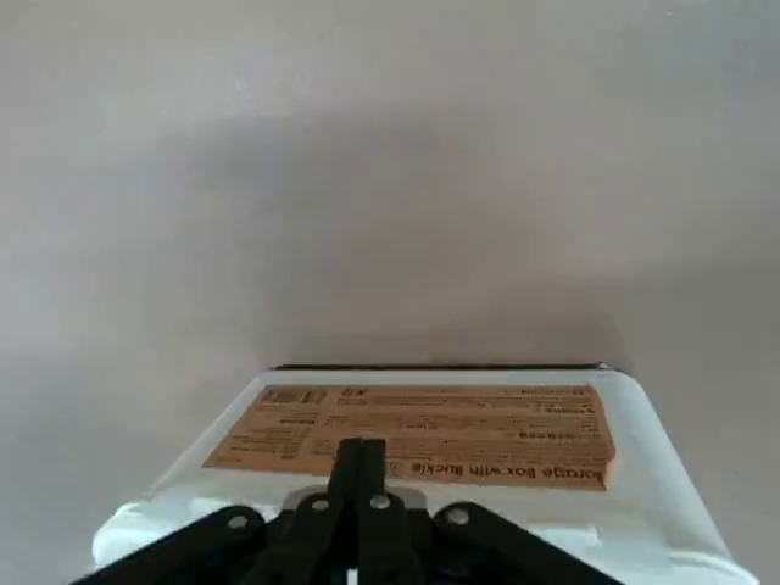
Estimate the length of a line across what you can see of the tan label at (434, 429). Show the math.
Real size ~ 15.3 cm
Opposite edges: (237, 420), (611, 438)
Apparent size = sqrt((611 - 237)**2 + (438 - 420)**2) = 374 px
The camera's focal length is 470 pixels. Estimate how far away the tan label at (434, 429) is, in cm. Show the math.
Distance from the camera = focal length * real size / apparent size = 470 * 15.3 / 374 = 19.2 cm
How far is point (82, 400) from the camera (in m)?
0.306
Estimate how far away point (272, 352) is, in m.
0.258
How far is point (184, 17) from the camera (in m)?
0.196
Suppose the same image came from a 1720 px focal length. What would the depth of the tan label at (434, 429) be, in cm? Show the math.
Distance from the camera = focal length * real size / apparent size = 1720 * 15.3 / 374 = 70.4 cm
